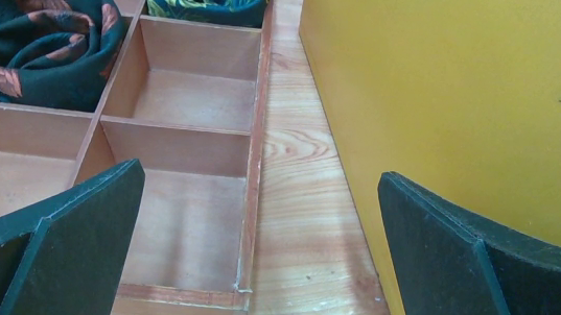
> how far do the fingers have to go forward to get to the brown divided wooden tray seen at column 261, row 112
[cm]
Roughly 7.2 cm.
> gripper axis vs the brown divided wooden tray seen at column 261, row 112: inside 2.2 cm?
No.
